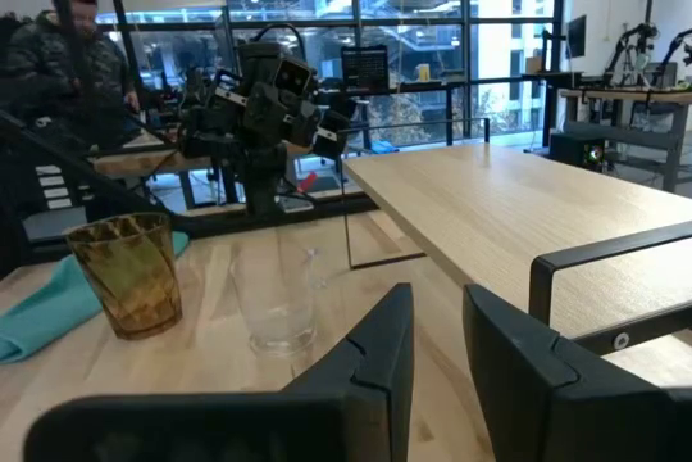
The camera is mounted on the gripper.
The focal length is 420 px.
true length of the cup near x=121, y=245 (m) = 0.13
